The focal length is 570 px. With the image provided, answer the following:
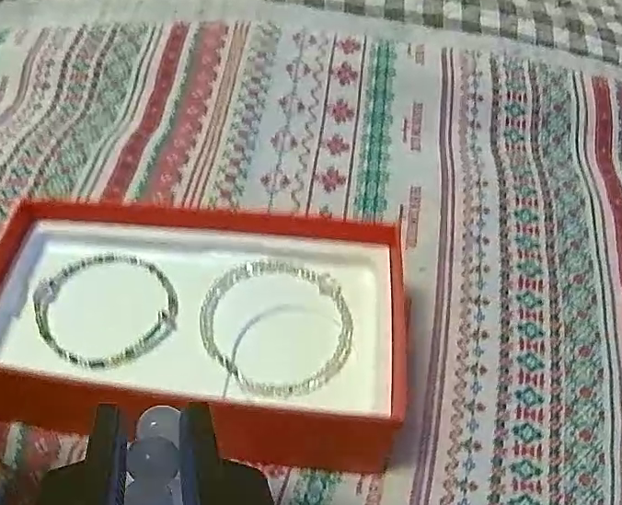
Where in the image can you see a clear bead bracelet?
(279,327)

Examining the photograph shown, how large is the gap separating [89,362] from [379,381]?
0.129 meters

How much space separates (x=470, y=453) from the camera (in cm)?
25.6

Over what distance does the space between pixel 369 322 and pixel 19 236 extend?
7.21 inches

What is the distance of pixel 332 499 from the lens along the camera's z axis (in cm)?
24.3

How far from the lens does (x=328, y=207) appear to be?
35.1cm

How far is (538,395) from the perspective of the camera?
278mm

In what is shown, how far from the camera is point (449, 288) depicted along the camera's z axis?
31.7 centimetres

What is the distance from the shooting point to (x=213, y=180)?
0.354 metres

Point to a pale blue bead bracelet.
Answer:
(152, 484)

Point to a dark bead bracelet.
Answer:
(106, 311)

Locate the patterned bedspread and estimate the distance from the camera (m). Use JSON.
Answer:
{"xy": [587, 300], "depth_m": 0.313}

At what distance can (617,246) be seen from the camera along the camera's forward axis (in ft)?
1.099

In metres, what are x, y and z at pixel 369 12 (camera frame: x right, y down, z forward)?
(0.058, -0.200, 0.449)

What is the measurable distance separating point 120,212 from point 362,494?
0.182 m

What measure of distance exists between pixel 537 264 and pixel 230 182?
7.78 inches

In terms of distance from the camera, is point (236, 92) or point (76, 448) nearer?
point (76, 448)

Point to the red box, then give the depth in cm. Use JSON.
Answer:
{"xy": [301, 437], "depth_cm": 22.3}

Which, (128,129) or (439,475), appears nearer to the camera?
(439,475)

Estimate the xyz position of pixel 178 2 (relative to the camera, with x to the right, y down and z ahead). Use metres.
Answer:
(-0.104, -0.216, 0.445)

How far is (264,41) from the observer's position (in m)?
0.409
